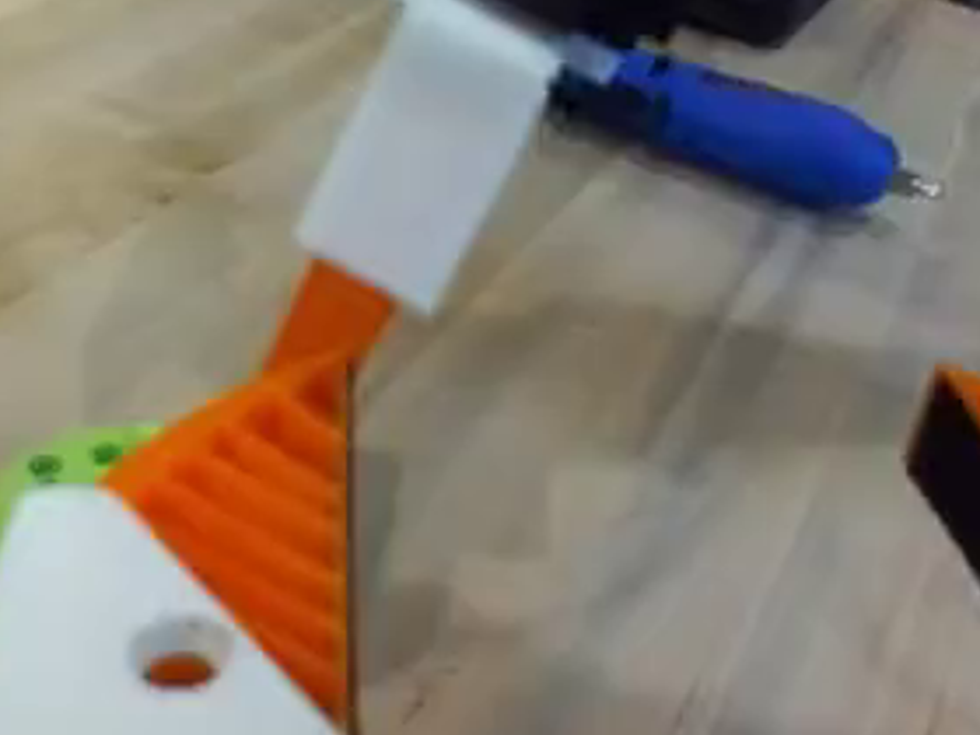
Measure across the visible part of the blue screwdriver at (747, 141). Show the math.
True size ≈ 4.2 cm
Endpoints: (736, 176), (765, 90)
Size in pixels = √((765 − 736)² + (176 − 90)²) = 91 px
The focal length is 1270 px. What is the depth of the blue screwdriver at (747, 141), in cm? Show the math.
Depth = focal length × true size ÷ size in pixels = 1270 × 4.2 ÷ 91 = 58.6 cm
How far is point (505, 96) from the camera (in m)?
0.284
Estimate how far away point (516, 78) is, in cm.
28.3
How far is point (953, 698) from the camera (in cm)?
37.5
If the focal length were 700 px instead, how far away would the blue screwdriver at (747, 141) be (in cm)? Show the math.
Depth = focal length × true size ÷ size in pixels = 700 × 4.2 ÷ 91 = 32.3 cm
